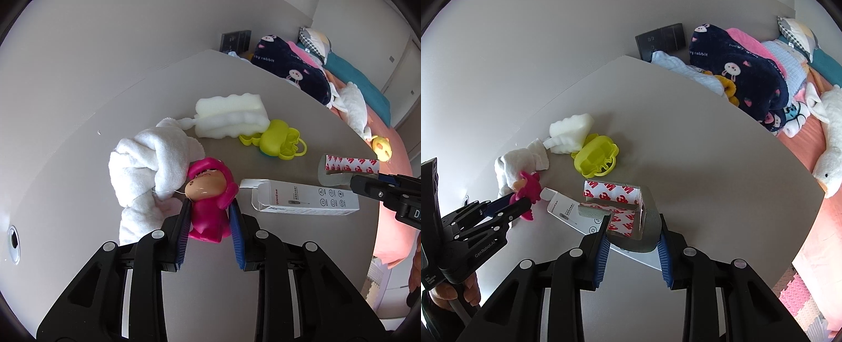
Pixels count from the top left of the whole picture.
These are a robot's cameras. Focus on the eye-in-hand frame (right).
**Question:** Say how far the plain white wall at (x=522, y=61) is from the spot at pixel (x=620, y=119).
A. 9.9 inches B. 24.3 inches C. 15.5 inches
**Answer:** A

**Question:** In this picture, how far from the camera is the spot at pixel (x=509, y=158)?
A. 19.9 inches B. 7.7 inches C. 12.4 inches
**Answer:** B

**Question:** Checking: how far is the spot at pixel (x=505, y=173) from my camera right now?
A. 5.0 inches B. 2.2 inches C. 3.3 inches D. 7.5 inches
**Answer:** D

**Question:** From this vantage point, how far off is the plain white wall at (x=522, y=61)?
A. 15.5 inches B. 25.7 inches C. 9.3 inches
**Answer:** C

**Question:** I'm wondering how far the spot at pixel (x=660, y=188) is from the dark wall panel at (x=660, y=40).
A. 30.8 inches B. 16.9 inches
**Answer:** B

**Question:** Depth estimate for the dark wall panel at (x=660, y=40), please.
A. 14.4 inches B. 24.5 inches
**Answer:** A

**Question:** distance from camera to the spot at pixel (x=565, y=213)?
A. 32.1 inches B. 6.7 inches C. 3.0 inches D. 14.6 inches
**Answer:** B

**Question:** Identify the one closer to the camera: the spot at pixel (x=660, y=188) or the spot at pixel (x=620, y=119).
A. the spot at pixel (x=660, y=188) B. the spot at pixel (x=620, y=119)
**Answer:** A

